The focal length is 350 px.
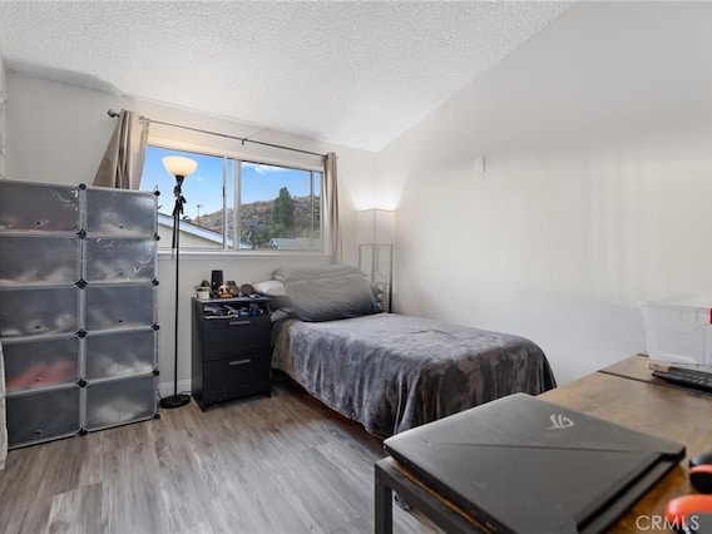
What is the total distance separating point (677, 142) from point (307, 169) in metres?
2.96

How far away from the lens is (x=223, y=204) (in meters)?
3.26

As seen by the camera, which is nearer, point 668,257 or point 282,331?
point 668,257

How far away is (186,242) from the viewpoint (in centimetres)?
306

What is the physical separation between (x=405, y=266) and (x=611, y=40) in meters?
2.43

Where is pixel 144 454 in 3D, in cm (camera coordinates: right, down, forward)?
(-121, 107, 201)

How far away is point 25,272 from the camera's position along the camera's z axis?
209 centimetres

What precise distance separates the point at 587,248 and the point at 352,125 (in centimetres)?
239

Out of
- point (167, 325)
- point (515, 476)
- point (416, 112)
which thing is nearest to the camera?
point (515, 476)

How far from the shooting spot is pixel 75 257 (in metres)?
2.21

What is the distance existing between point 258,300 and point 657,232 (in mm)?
2801

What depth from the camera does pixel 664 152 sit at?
206 centimetres

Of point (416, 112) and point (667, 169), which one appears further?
point (416, 112)

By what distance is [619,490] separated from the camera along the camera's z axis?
49 centimetres

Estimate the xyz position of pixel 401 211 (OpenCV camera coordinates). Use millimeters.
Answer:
(513, -623, 3873)

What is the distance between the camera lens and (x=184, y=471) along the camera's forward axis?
1.85 metres

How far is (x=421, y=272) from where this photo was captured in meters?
3.62

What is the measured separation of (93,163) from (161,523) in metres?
2.46

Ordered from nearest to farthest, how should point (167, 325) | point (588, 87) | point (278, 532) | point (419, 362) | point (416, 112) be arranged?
point (278, 532) < point (419, 362) < point (588, 87) < point (167, 325) < point (416, 112)

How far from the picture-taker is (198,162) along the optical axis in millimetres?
3132

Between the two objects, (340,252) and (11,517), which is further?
(340,252)

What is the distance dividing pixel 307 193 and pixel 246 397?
7.00ft

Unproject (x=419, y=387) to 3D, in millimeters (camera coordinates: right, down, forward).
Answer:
(310, 588, 1691)
